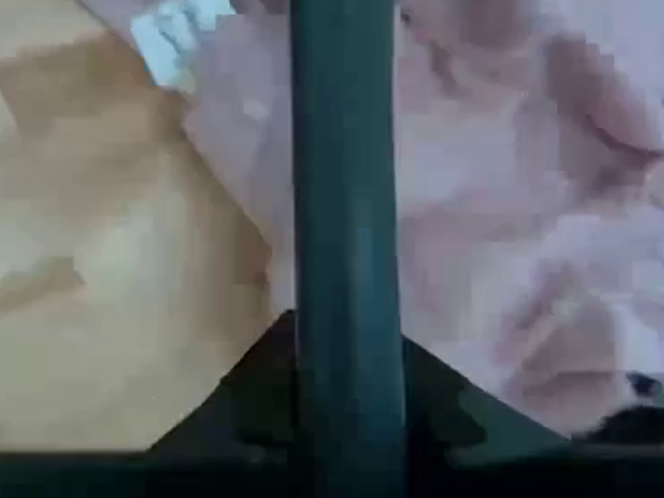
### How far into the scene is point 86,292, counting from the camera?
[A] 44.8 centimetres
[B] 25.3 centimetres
[B]

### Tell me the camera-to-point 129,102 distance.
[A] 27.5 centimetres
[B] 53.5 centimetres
[A]

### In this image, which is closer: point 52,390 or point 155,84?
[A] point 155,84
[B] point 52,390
[B]

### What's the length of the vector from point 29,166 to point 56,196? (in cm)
1.8 centimetres

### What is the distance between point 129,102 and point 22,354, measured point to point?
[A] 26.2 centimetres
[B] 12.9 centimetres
[B]

